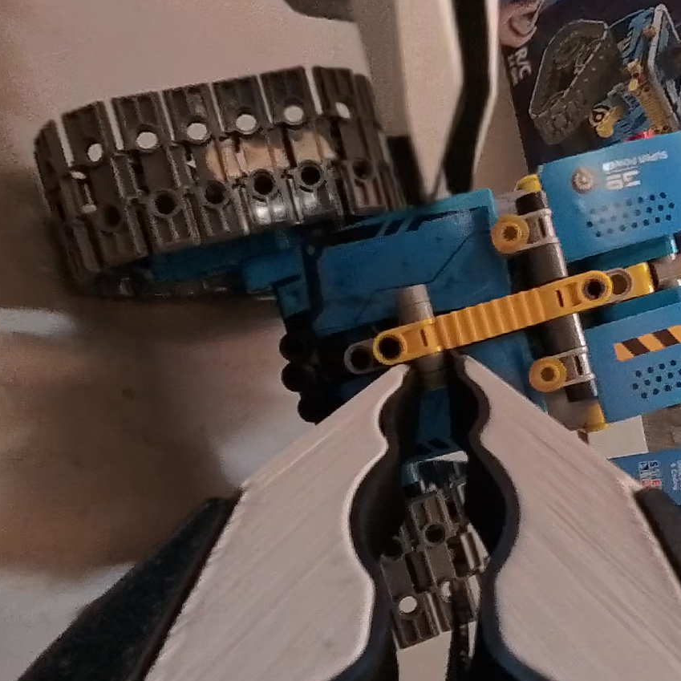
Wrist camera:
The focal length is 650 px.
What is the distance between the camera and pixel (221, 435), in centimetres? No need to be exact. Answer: 22
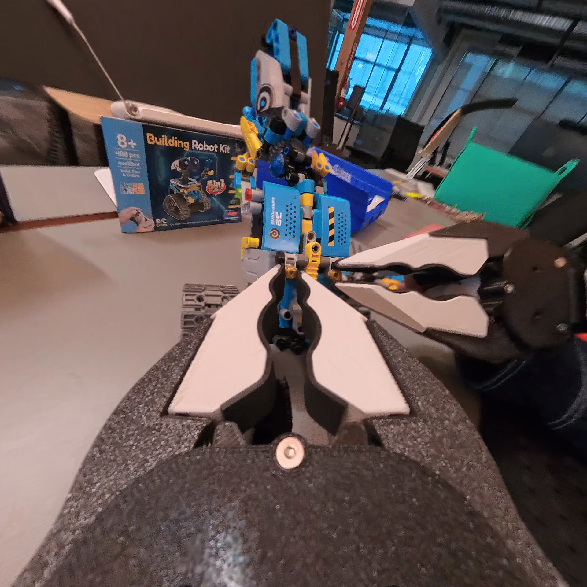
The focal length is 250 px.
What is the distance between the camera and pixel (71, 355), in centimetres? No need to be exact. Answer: 19
